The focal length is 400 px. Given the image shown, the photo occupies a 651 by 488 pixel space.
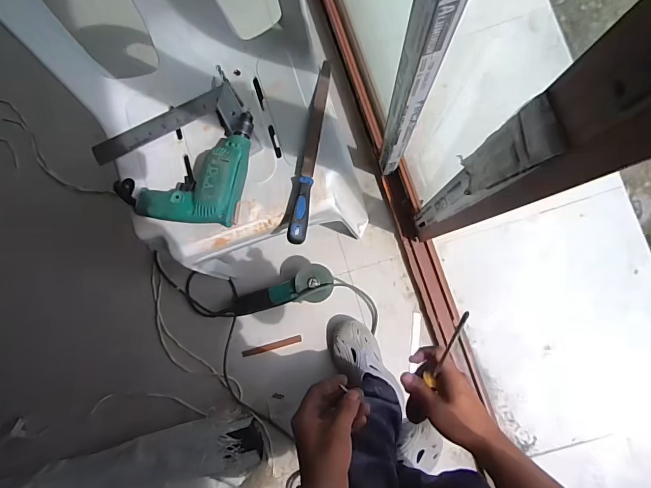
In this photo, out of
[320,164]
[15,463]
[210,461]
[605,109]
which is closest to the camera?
[605,109]

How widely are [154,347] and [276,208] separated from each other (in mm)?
745

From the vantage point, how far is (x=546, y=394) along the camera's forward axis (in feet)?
3.52

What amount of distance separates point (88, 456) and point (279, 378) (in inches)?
21.21

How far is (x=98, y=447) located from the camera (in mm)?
1069

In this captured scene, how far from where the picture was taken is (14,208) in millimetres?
1314

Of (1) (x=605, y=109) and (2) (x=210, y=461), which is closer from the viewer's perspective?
(1) (x=605, y=109)

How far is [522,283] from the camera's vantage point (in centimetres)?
111.1

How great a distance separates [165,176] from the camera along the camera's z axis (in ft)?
2.23

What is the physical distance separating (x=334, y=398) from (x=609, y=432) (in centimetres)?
102.6

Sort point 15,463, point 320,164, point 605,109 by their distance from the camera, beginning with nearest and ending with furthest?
point 605,109, point 320,164, point 15,463

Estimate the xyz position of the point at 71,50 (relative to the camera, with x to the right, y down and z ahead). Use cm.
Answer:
(-38.8, -29.5, 60.7)

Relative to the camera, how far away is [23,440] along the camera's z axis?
1150 mm

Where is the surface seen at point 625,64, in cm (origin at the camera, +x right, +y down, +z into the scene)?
(18.5, -11.0, 24.5)

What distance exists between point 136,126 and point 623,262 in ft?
4.43

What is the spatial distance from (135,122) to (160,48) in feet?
0.43

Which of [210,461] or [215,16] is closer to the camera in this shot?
[215,16]

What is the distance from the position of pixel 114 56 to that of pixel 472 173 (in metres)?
1.43

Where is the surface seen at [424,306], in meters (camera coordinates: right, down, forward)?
(0.271, 0.172, 1.087)

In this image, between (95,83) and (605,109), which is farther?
(95,83)

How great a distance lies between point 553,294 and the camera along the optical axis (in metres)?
1.13

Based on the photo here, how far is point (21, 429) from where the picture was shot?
113.5 centimetres

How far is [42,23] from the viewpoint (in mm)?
559
